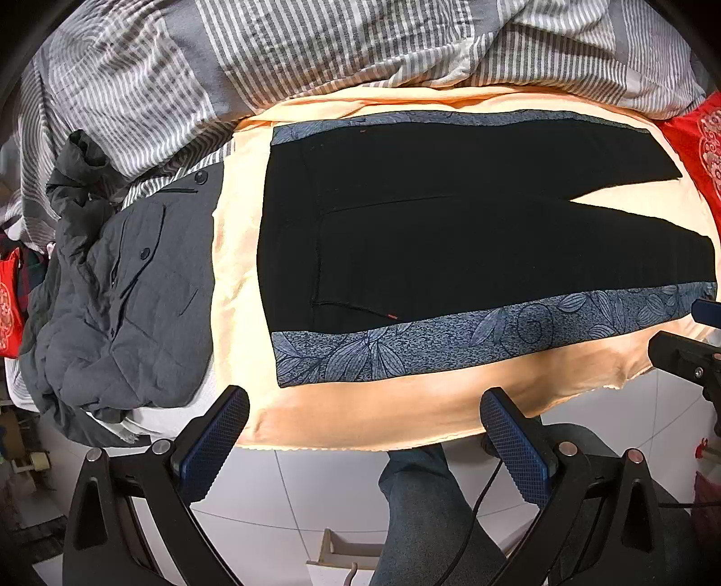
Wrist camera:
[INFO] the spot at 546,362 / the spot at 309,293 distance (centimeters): 27.2
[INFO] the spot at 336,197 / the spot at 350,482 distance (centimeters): 76.4
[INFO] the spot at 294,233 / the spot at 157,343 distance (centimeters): 25.3
